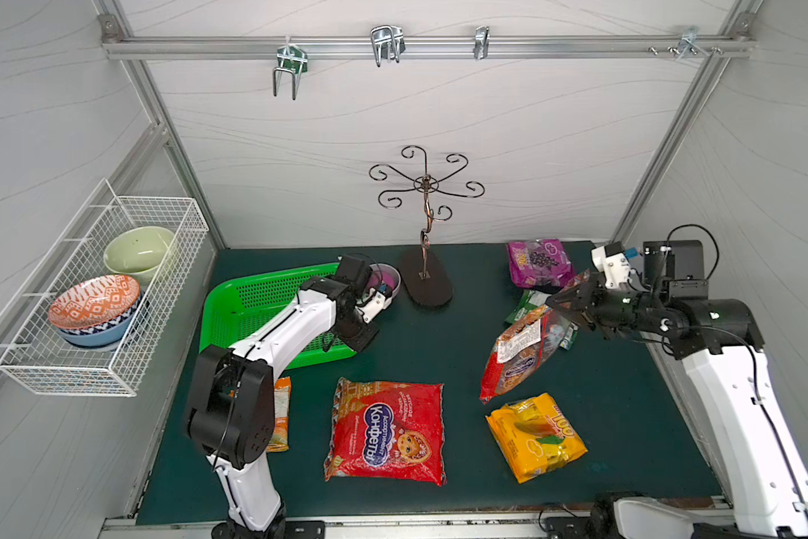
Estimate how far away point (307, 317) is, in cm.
59.7
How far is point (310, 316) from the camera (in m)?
0.609
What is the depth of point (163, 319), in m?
0.679
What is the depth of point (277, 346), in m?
0.535
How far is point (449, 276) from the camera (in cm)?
114.6
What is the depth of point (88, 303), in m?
0.645
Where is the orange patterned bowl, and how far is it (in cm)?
(87, 302), 64.3 cm
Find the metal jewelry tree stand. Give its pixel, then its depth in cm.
(426, 275), 114.5 cm
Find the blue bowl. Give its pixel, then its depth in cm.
(107, 334), 58.0 cm
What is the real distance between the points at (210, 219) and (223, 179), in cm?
13.5
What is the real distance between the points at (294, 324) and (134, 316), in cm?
23.6
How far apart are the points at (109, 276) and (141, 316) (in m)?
0.099
